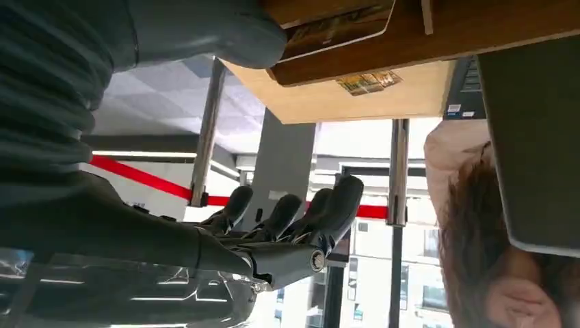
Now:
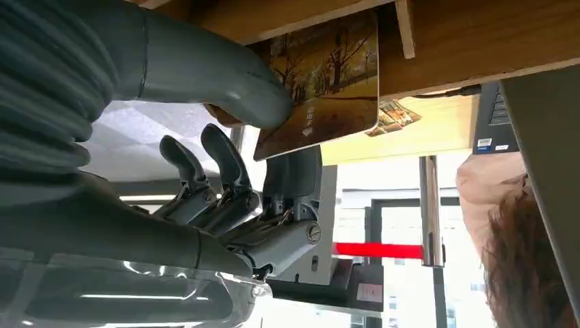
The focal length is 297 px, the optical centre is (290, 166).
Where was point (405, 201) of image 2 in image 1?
[372, 169]
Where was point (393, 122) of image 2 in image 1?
[376, 83]
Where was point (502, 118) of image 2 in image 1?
[473, 85]
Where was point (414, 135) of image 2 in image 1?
[393, 98]
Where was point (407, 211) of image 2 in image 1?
[374, 178]
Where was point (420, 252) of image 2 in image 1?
[385, 212]
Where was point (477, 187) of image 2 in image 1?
[442, 154]
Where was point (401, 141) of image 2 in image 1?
[380, 103]
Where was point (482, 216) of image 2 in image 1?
[443, 180]
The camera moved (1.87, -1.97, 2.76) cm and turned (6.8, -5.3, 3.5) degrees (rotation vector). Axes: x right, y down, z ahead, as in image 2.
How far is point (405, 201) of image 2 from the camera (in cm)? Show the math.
In image 1: (372, 169)
Lens distortion: small
With the camera's turn undone = (372, 169) rotated by (-6.8, 5.3, -3.5) degrees = (404, 199)
Parallax in y = 199 - 201 = -2 px, too small to triangulate
Depth by eye ≈ 320.1 cm
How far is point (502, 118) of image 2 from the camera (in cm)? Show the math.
In image 1: (473, 85)
Lens distortion: small
With the camera's turn undone = (473, 85) rotated by (-6.8, 5.3, -3.5) degrees = (503, 106)
Parallax in y = 106 - 118 = -12 px
Pixels from centre = 106 - 166 = -60 px
Depth = (focal length * move down - pixels from centre * move ahead) / parallax = (297 * (-1.97) - (-60) * 2.76) / (-12) = (-585.09 - (-165.6)) / (-12) = -419.49 / (-12) = 35.0 cm
